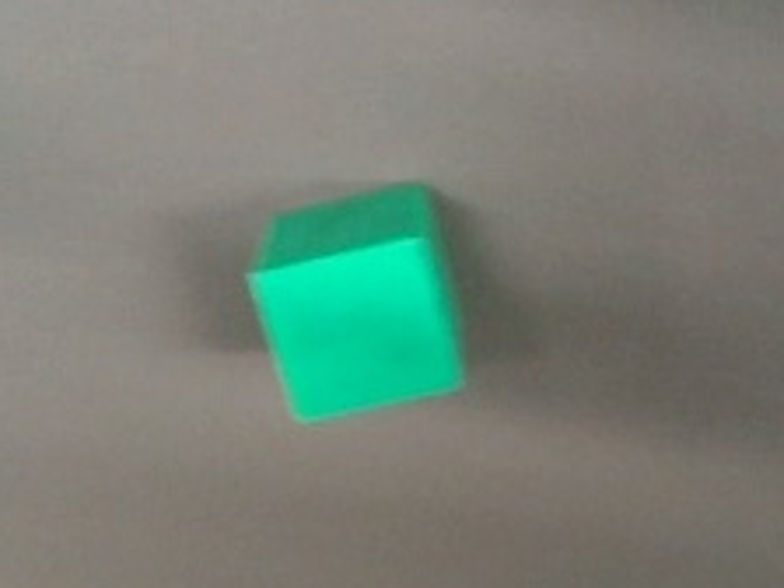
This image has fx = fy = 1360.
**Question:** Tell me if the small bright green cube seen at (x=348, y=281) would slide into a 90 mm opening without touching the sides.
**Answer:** Yep

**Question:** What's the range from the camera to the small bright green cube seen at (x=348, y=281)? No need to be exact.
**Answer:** Approx. 253 mm

